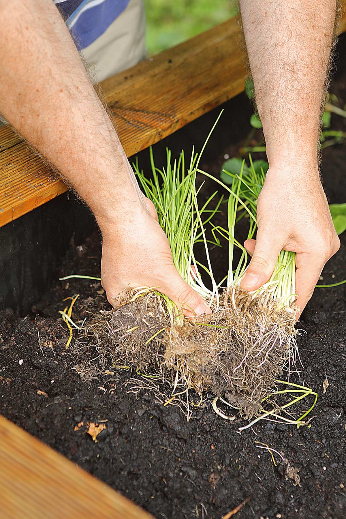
Input: is pixel 60,69 further away than 100 centimetres from cam
Output: no
Input: is the chive plant at 183,220 further away than 110 centimetres from cam
Output: no
Input: is the tangled root at 205,344 further away than 32 centimetres from cam
Output: yes
Input: is pixel 219,370 further away than 200 centimetres from cam
Output: no
